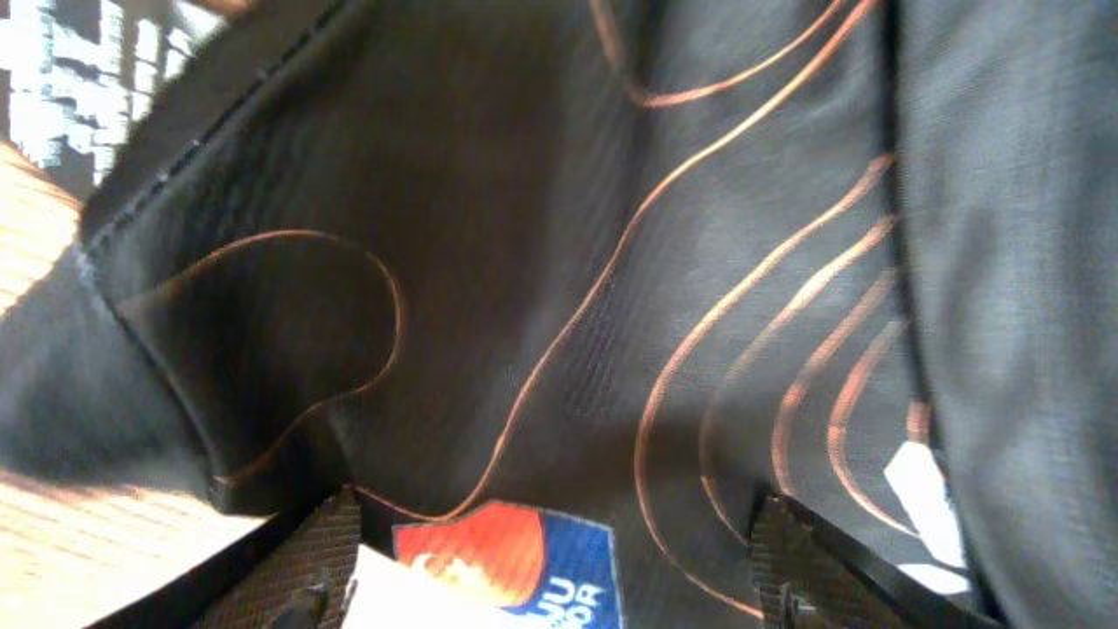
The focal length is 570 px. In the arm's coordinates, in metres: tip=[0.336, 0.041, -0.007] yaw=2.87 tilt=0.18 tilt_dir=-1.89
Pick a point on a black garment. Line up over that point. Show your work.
Black garment: at (565, 255)
Going straight down, the gripper lands at: (555, 510)
Gap right in the picture ≈ 0.000 m
Gap up in the picture ≈ 0.044 m
Picture right, in the arm's axes = (cos(yaw), sin(yaw)) = (cos(2.87), sin(2.87)) = (-0.963, 0.268)
Picture up, in the arm's axes = (-sin(yaw), cos(yaw)) = (-0.268, -0.963)
Move = gap right * picture right + gap up * picture up = 0.000 * (-0.963, 0.268) + 0.044 * (-0.268, -0.963) = (-0.012, -0.042) m
Target = tip + move = (0.336, 0.041) + (-0.012, -0.042) = (0.324, -0.001) m
Distance to move = sqrt((-0.012)^2 + (-0.042)^2) = 0.044 m
Lined up before the move (within 0.02 m)? 0.044 >= 0.02, so no
